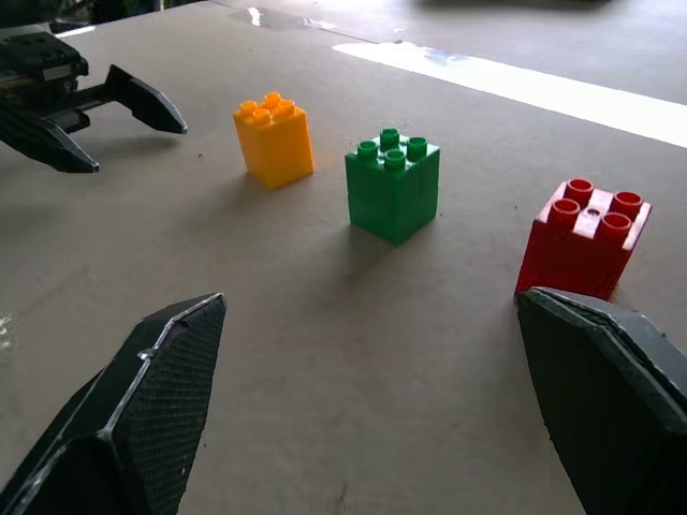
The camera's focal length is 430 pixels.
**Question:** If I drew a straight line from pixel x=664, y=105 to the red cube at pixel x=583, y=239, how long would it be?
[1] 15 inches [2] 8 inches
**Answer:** [2] 8 inches

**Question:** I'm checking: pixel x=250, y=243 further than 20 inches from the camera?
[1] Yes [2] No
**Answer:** [2] No

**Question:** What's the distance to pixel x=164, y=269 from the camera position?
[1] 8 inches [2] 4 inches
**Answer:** [1] 8 inches

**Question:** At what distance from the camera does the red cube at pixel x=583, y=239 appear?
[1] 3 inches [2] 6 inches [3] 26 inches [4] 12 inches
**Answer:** [2] 6 inches

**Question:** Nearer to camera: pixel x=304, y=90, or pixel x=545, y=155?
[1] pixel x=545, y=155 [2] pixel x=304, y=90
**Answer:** [1] pixel x=545, y=155

